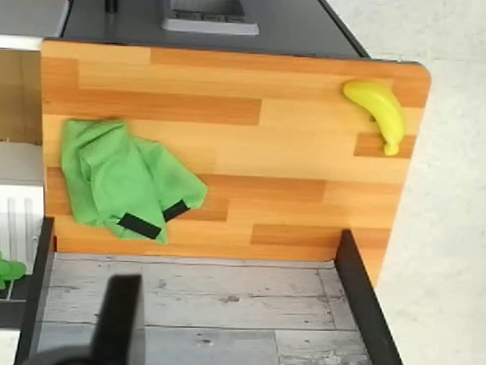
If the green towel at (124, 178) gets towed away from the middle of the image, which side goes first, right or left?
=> left
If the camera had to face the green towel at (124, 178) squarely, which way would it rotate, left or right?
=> left
